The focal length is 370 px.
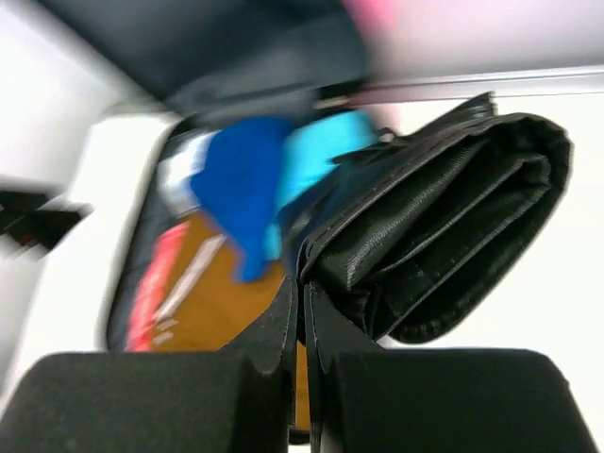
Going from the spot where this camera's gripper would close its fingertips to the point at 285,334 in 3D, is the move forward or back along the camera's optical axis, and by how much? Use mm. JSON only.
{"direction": "back", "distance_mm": 61}

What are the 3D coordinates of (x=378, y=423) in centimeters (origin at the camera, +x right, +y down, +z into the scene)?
(0.6, 1.6, 3.0)

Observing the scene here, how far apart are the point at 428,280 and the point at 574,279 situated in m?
0.374

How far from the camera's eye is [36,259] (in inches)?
35.50

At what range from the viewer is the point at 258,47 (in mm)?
523

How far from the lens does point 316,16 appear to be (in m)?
0.449

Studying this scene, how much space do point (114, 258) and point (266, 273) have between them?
466 mm

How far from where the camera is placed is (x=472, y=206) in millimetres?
143

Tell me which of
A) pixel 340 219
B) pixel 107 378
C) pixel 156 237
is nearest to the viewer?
pixel 107 378

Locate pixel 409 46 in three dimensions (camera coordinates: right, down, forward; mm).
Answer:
(152, -279, 558)

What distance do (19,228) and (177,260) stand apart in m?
0.192

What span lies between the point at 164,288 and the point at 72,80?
0.707 metres

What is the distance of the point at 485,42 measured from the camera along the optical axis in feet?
1.703

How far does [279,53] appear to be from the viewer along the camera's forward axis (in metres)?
0.521

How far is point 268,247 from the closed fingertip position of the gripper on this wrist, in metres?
0.305

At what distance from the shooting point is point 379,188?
133mm

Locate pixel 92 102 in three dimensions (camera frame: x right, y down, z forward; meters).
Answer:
(-0.568, -0.337, 0.963)

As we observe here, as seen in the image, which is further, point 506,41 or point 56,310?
point 56,310

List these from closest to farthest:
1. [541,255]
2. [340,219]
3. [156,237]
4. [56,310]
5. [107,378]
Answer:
[107,378] < [340,219] < [541,255] < [156,237] < [56,310]

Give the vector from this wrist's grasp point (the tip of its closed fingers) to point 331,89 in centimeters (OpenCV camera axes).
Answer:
(3.2, -20.5, 33.1)

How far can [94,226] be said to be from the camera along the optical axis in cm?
82.5

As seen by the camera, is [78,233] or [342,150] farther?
[78,233]

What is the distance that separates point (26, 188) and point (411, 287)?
490 mm

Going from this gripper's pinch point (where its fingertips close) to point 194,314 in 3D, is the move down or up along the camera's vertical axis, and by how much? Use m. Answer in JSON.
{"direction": "down", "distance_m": 0.090}

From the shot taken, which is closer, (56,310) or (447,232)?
(447,232)

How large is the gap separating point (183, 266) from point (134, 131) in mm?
487

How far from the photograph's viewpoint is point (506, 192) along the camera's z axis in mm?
152
